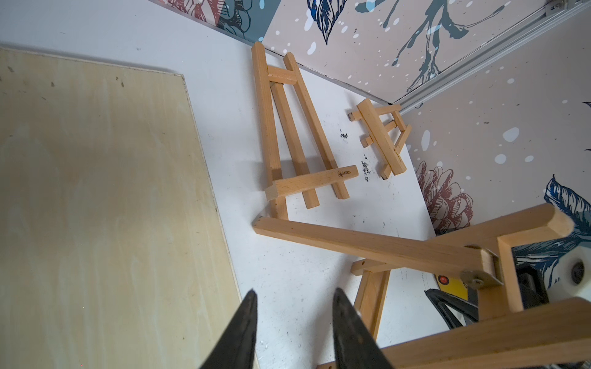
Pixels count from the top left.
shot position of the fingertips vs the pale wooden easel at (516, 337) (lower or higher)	higher
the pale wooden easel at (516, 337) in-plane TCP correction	right: 11.5 centimetres, then down: 2.9 centimetres
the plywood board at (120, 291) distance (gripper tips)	16.2 centimetres
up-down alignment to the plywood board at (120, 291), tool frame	down: 6.3 centimetres
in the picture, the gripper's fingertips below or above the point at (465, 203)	below
